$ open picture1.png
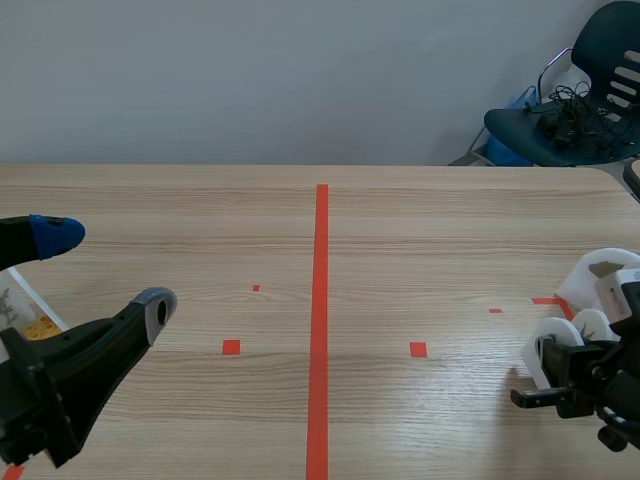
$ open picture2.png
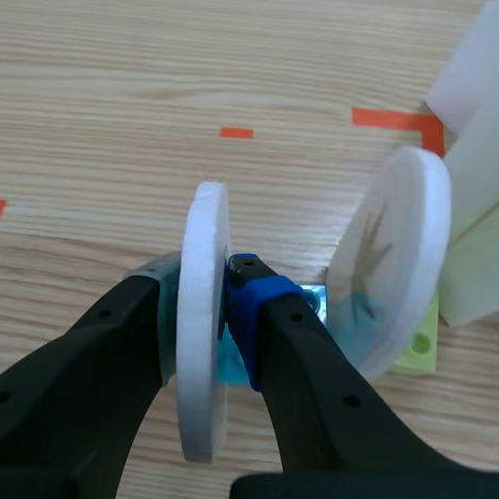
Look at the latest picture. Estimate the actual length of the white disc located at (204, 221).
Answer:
About 2.4 inches
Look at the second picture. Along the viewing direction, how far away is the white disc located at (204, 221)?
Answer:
About 3.5 inches
